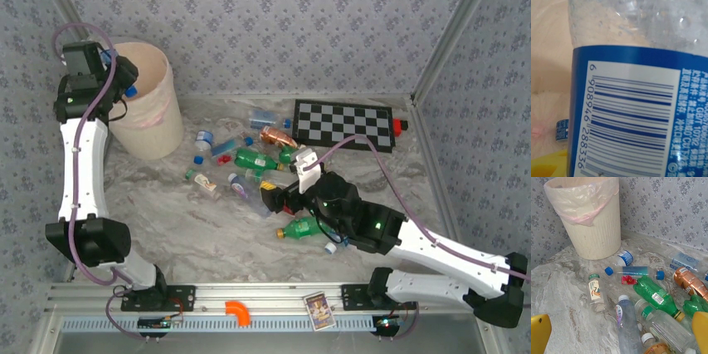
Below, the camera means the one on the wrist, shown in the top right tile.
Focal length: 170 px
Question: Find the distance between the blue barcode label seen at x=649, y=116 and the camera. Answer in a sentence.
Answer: The blue barcode label seen at x=649, y=116 appears at a camera distance of 4.3 centimetres.

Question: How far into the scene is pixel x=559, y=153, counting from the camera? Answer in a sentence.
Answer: Pixel x=559, y=153 lies at roughly 7.9 centimetres from the camera.

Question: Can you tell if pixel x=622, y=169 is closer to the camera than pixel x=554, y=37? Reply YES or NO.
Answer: YES

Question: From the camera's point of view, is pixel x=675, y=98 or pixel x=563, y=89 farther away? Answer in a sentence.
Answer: From the camera's viewpoint, the farther of pixel x=563, y=89 and pixel x=675, y=98 is pixel x=563, y=89.

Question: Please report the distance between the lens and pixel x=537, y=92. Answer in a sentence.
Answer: The range from the camera to pixel x=537, y=92 is 44.7 centimetres.

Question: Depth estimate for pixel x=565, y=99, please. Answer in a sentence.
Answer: In this image, the depth of pixel x=565, y=99 is roughly 48.2 centimetres.

